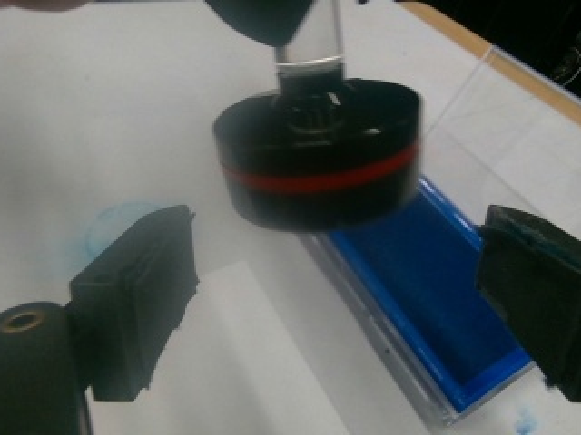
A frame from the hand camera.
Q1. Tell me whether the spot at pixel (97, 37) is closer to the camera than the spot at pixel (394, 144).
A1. no

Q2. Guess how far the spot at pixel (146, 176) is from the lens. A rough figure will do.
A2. 24 centimeters

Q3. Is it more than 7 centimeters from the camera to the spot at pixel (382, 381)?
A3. yes

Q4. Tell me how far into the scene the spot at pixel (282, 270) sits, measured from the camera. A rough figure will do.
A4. 21 centimeters

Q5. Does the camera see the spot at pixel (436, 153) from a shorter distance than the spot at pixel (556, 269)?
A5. no

